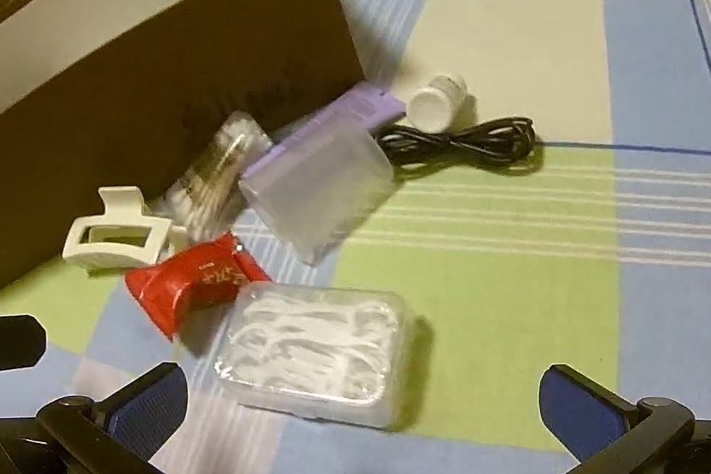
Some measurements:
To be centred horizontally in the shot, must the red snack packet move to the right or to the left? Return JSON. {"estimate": "right"}
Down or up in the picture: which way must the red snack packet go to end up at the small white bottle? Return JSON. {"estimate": "up"}
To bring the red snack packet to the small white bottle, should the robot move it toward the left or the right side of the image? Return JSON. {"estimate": "right"}
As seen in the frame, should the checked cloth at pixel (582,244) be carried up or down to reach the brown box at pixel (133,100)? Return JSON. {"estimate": "up"}
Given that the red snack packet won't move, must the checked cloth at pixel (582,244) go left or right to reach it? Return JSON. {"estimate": "left"}
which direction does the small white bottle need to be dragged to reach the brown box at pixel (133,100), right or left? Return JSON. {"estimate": "left"}
